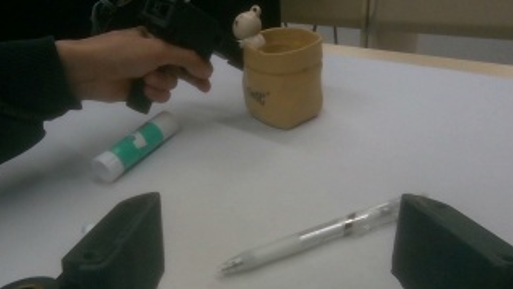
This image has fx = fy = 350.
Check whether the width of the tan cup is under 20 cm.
yes
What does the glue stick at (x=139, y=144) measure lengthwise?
approximately 9.7 cm
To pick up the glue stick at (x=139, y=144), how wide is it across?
approximately 2.6 cm
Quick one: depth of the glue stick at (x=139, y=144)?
approximately 33.5 cm
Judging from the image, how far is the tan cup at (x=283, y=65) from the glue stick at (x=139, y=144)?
approximately 15.3 cm
